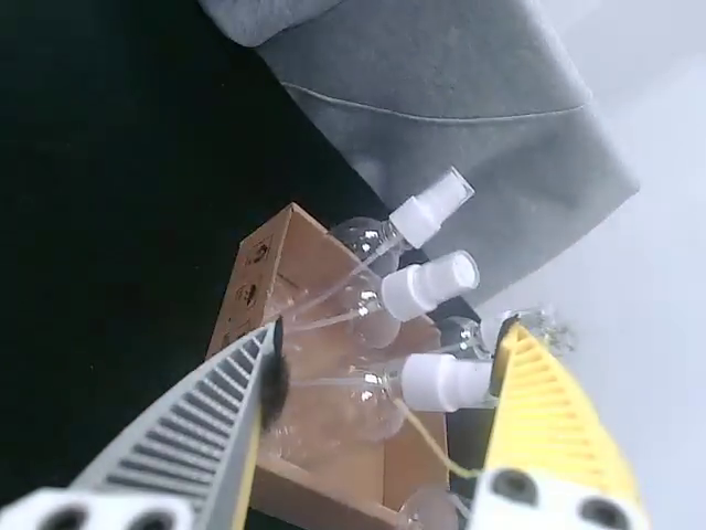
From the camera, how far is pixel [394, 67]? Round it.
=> about 16 inches
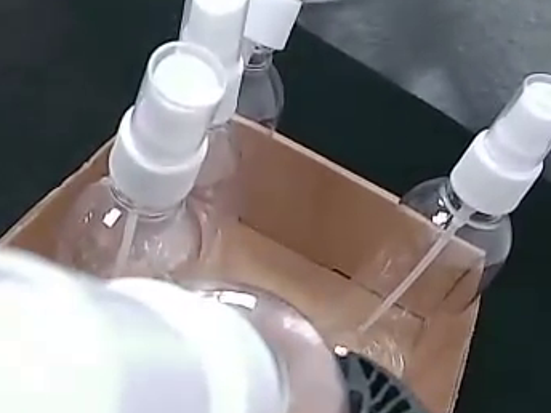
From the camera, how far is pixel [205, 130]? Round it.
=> about 7 inches
